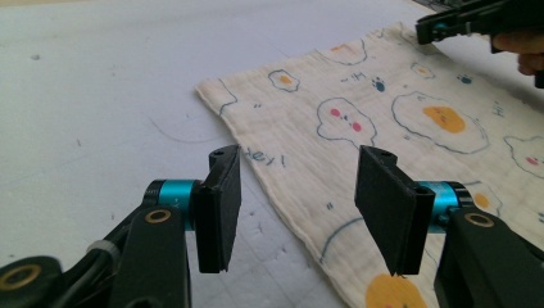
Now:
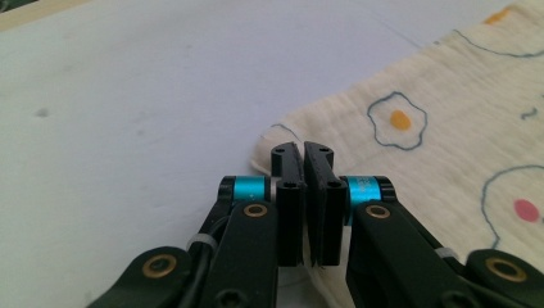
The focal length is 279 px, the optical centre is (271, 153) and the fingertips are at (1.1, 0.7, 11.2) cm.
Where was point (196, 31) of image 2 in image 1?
[154, 30]
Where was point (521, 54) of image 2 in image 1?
[346, 63]
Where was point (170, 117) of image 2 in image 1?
[134, 69]
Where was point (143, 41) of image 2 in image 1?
[114, 30]
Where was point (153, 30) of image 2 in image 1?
[122, 25]
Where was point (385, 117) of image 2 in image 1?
[277, 78]
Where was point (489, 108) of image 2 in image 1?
[328, 81]
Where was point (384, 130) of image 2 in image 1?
[277, 82]
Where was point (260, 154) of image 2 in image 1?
[204, 90]
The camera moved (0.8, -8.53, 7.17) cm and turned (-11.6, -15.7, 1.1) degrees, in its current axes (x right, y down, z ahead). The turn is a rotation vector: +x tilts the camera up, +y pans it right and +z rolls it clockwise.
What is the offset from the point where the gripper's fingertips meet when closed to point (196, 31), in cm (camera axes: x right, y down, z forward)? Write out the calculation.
In image 1: (154, 30)
Lens distortion: small
Without the rotation = (154, 30) rotated by (11.6, 15.7, -1.1) degrees = (226, -30)
Shift in y = -30 - 31 = -61 px
Pixels from centre = -30 - 153 = -183 px
Depth = (focal length * move down - pixels from centre * move ahead) / shift = (279 * (-8.53) - (-183) * 7.17) / (-61) = (-2379.87 - (-1312.11)) / (-61) = -1067.76 / (-61) = 17.5 cm
Right of the camera = (x - centre x) * depth / focal length = (196 - 271) * 17.5 / 279 = -4.7 cm
Down from the camera = (y - centre y) * depth / focal length = (31 - 153) * 17.5 / 279 = -7.7 cm
From the fingertips = (right, down, depth) - fingertips = (-4.7, -7.7, 17.5) - (1.1, 0.7, 11.2) = (-5.8, -8.4, 6.3) cm
Between the fingers? no
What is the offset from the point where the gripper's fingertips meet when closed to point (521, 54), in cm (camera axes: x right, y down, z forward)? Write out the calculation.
In image 1: (346, 63)
Lens distortion: small
Without the rotation = (346, 63) rotated by (11.6, 15.7, -1.1) degrees = (448, -25)
Shift in y = -25 - 54 = -79 px
Pixels from centre = -25 - 153 = -178 px
Depth = (focal length * move down - pixels from centre * move ahead) / shift = (279 * (-8.53) - (-178) * 7.17) / (-79) = (-2379.87 - (-1276.26)) / (-79) = -1103.61 / (-79) = 14.0 cm
Right of the camera: about 12.7 cm
Down from the camera: about -5.0 cm
From the fingertips = (right, down, depth) - fingertips = (12.7, -5.0, 14.0) - (1.1, 0.7, 11.2) = (11.6, -5.7, 2.8) cm
Between the fingers? no
